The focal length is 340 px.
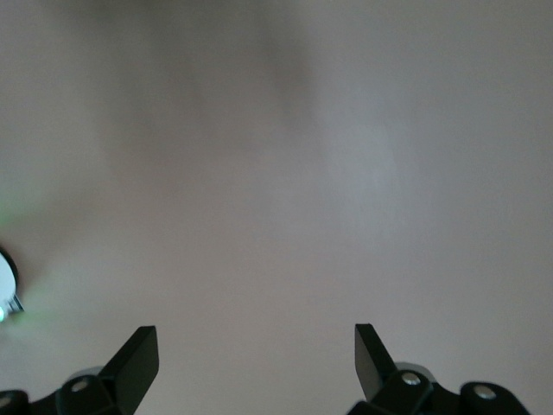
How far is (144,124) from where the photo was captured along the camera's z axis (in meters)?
0.459

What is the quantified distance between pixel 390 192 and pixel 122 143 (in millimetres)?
380

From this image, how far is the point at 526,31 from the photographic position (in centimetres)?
36.9

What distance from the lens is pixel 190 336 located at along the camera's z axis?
22.90 inches

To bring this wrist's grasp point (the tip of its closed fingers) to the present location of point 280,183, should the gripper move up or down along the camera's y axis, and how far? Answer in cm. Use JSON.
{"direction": "up", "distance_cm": 9.5}

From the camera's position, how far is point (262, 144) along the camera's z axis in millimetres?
450

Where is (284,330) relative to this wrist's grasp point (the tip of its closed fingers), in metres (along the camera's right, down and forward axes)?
(0.021, 0.142, 0.389)

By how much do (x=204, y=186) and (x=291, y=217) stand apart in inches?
5.23

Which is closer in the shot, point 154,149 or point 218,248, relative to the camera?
point 154,149

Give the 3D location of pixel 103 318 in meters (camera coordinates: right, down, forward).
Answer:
(-0.313, 0.196, 0.592)

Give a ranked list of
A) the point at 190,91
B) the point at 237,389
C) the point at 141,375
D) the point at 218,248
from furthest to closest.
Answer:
the point at 237,389
the point at 218,248
the point at 190,91
the point at 141,375

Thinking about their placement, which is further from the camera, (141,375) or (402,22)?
(402,22)

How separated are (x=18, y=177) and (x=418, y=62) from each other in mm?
594

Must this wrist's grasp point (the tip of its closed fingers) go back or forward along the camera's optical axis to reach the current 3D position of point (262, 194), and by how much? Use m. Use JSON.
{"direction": "forward", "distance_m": 0.311}

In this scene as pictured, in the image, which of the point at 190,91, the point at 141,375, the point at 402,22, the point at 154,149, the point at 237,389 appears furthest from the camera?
the point at 237,389

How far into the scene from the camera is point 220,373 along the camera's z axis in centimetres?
60.4

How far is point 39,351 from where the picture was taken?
64.2 centimetres

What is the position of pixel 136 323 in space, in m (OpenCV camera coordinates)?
(-0.250, 0.203, 0.587)

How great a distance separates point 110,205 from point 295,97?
12.69 inches

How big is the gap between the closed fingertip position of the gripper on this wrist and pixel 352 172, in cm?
32.3

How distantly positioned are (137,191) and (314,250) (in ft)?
0.909

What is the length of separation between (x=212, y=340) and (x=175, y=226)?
0.216 meters

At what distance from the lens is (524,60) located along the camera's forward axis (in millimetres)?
379

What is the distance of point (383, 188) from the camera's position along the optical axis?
450mm

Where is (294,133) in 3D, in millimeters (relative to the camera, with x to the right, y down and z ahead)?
(21, -99, 439)

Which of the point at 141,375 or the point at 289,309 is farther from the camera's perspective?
the point at 289,309

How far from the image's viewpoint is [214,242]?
0.510m
